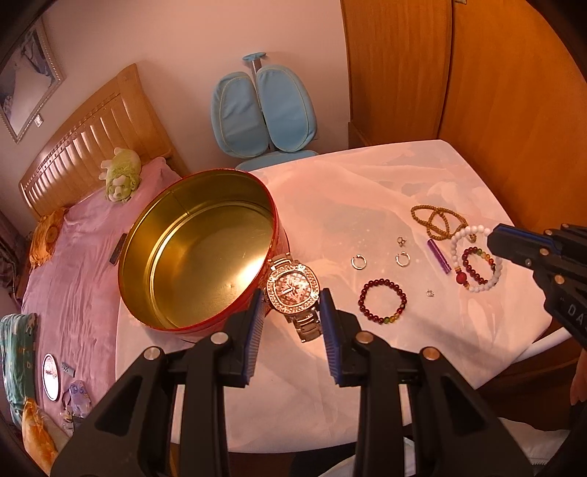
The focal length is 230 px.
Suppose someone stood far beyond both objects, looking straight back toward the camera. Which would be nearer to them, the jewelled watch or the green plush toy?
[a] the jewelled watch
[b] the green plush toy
b

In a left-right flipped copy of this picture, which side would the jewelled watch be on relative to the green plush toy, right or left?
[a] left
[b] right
a

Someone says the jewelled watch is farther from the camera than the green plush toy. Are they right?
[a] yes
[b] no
b

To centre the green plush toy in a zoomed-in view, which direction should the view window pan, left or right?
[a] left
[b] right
a

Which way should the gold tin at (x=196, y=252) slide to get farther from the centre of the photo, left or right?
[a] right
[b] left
b

